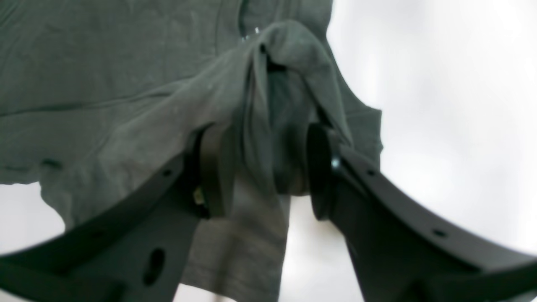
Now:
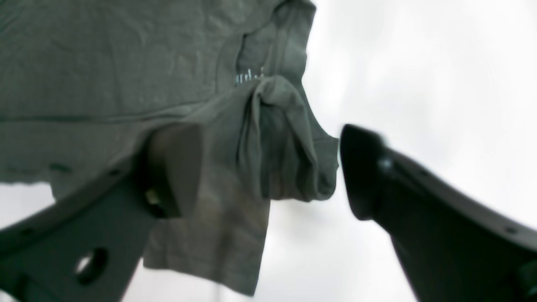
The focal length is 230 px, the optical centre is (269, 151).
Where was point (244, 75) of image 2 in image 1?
[250, 36]
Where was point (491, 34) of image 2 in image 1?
out of view
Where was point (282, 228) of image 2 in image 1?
[307, 232]
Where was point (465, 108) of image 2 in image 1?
out of view
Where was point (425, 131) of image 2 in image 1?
[511, 94]
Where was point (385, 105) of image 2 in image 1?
[449, 61]
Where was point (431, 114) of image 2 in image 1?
[520, 69]
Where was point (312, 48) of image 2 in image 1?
out of view
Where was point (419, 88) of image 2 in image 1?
[501, 32]
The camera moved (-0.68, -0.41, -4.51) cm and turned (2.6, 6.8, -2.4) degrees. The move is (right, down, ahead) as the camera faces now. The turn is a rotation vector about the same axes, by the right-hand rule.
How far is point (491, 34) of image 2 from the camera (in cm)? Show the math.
In image 1: out of view, so can't triangulate
Depth by eye ~ 19.3 cm
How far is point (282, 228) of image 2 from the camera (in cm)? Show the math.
In image 1: (307, 232)
Lens distortion: small
Corrected for the turn = (307, 232) rotated by (-2.6, -6.8, 2.4) degrees = (276, 244)
Disparity in y = 244 - 228 = 16 px
Pixels from centre = 244 - 151 = 93 px
Depth = (focal length * move down - pixels from centre * move ahead) / disparity = (230 * (-0.41) - 93 * (-4.51)) / 16 = (-94.3 - (-419.43)) / 16 = 325.13 / 16 = 20.3 cm
